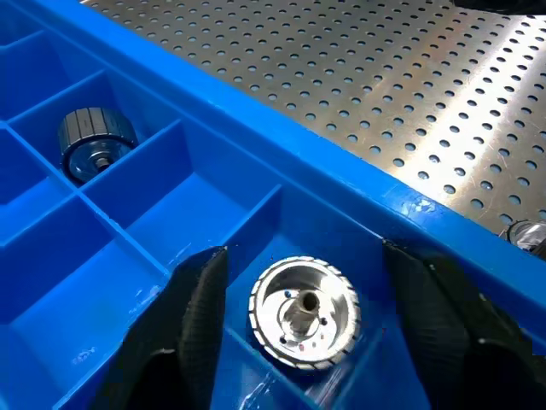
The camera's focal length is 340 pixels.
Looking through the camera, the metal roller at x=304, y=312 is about 4 inches away.
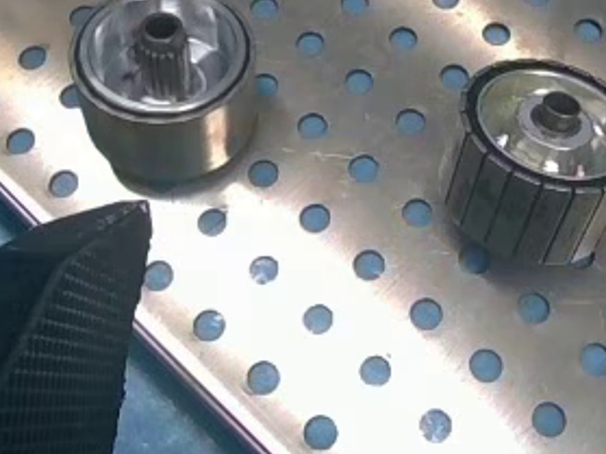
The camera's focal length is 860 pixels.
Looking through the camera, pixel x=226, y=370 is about 7 inches away.
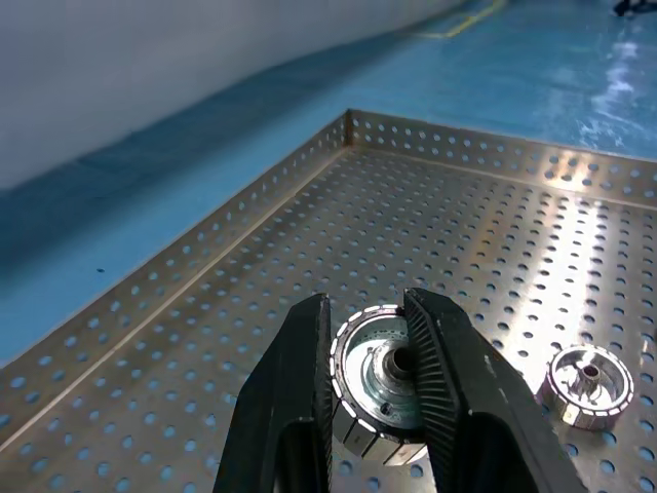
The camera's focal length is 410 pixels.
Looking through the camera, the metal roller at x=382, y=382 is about 3 inches away.
